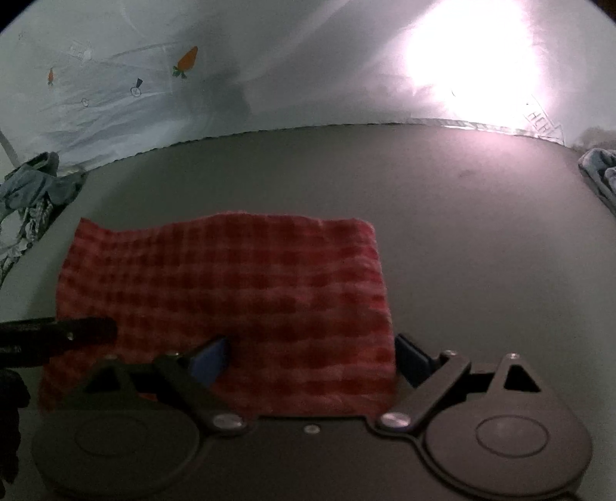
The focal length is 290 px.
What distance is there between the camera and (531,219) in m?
0.197

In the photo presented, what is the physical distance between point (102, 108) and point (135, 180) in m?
0.265

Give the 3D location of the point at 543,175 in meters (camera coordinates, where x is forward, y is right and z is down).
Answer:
(0.238, 0.262, -0.103)

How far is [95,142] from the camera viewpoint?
50.6 centimetres

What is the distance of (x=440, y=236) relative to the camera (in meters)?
0.204

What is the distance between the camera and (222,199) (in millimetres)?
295

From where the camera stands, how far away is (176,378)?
7.2 cm

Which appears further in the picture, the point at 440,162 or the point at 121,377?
the point at 440,162

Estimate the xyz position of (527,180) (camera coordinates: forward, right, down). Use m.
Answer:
(0.234, 0.228, -0.091)

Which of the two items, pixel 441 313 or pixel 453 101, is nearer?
pixel 441 313

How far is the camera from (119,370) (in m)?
0.070

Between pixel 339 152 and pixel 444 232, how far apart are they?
0.555 ft

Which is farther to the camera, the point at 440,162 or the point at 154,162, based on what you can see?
the point at 154,162

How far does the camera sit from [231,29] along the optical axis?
31.2 cm

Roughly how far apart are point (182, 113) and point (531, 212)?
0.559 metres

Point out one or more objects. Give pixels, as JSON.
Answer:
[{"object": "red checked cloth", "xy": [223, 293]}]

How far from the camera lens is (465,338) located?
14.8 centimetres

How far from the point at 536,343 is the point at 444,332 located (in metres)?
0.064
